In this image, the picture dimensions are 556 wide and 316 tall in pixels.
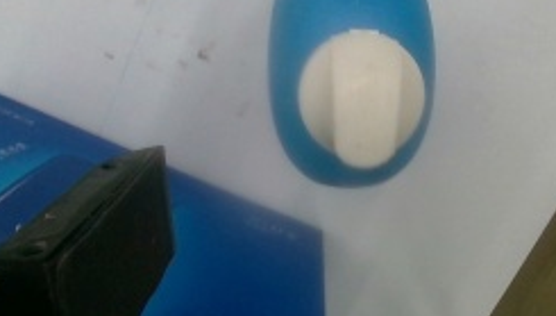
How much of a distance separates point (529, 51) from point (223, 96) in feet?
0.66

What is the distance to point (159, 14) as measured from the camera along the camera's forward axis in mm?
307

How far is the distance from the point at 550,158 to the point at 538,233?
5.4 cm

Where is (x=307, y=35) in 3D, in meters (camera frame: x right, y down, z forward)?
(0.008, -0.034, 0.134)

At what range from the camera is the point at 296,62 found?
0.13 metres

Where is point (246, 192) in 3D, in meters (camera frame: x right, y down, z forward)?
(-0.020, 0.022, 0.332)

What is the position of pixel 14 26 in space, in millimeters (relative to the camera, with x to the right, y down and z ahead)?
(-160, -81, 313)

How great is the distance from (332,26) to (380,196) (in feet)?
0.71

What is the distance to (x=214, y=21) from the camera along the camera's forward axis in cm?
30.7

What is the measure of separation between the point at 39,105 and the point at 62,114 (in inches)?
0.59

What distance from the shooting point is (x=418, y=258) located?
13.39 inches

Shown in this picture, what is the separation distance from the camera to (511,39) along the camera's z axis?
0.992 ft

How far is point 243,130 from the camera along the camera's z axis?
0.32m

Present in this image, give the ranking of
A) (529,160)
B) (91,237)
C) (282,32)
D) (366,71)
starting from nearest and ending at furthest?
(91,237) < (366,71) < (282,32) < (529,160)

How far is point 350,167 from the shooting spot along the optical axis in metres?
0.12

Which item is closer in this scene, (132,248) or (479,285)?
(132,248)

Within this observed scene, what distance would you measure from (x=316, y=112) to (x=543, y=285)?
414mm

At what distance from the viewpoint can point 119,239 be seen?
8.2 centimetres

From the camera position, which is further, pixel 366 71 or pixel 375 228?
pixel 375 228

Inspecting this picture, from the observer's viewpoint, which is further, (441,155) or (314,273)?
(441,155)

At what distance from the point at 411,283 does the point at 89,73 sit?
25.6cm

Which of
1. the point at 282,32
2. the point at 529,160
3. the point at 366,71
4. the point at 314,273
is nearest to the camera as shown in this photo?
the point at 366,71

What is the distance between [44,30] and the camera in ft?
1.03
